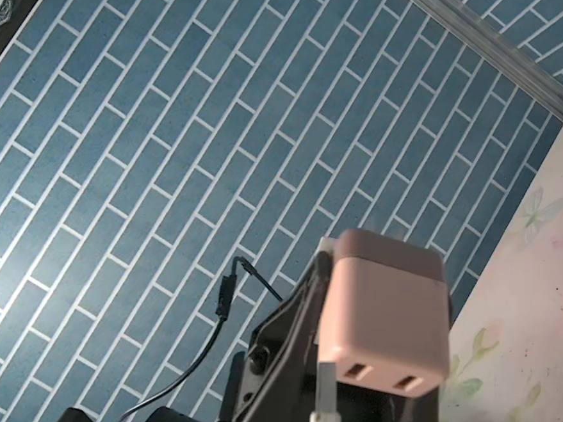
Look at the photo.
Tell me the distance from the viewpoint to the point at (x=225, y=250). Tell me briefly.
That's 72.5 cm.
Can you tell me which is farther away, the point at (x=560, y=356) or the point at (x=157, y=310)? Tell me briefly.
Farther: the point at (x=157, y=310)
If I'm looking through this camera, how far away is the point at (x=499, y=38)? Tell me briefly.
It's 74.8 cm away.
